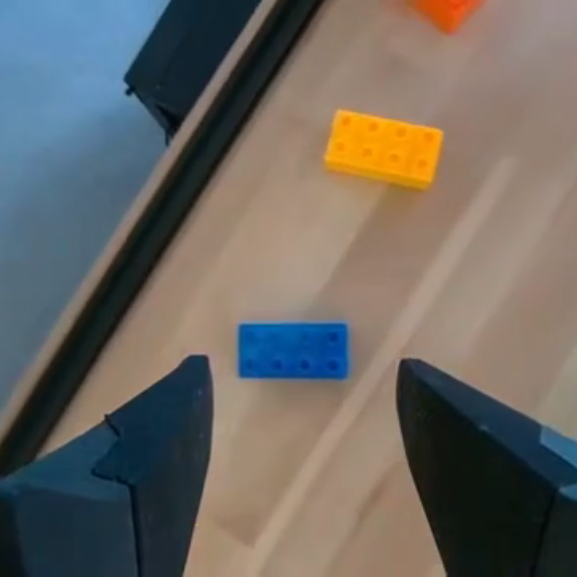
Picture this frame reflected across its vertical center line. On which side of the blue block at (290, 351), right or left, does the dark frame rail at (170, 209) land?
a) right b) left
a) right
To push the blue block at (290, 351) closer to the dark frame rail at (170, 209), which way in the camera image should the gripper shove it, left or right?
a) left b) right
a) left
